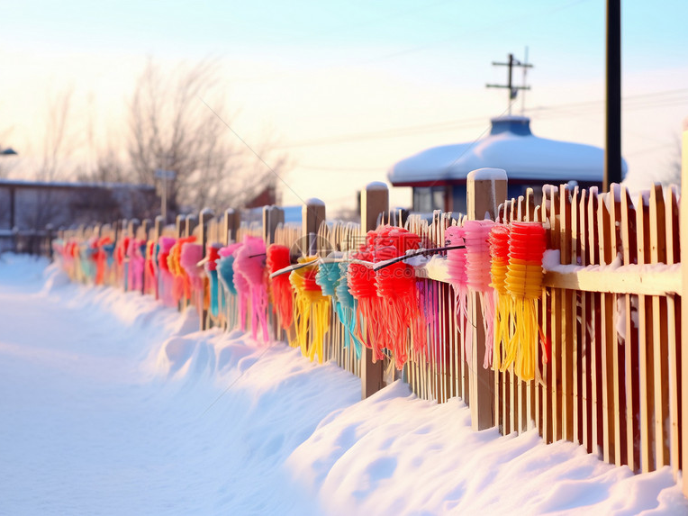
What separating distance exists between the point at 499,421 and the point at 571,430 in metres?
0.77

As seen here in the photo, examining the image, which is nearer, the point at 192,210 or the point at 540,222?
the point at 540,222

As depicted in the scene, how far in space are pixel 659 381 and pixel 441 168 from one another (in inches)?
704

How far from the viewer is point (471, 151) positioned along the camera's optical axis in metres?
20.8

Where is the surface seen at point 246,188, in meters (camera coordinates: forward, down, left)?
(42.44, -3.45, 4.86)

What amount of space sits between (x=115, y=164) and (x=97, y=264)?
28931 millimetres

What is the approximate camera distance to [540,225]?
13.7 ft

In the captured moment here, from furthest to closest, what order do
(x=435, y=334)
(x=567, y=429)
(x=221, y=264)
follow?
(x=221, y=264) → (x=435, y=334) → (x=567, y=429)

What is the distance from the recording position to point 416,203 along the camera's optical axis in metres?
23.1

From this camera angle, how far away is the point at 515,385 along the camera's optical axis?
4.59 metres

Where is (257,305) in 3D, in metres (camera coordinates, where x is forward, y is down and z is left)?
(8.99, 0.50, 0.92)

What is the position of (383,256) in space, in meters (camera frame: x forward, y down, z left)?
(5.93, -0.01, -0.27)

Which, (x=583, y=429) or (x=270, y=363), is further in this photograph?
(x=270, y=363)

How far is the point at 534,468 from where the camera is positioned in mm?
3887

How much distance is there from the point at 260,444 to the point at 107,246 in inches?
603

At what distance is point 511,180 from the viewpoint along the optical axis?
2056 cm

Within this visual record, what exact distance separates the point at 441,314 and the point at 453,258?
0.88 m

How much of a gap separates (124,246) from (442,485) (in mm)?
15679

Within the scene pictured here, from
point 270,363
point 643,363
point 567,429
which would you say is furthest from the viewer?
point 270,363

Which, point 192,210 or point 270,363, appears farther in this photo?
point 192,210

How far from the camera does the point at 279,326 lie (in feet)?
28.8

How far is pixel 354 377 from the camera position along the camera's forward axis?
711 centimetres

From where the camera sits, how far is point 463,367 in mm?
5210
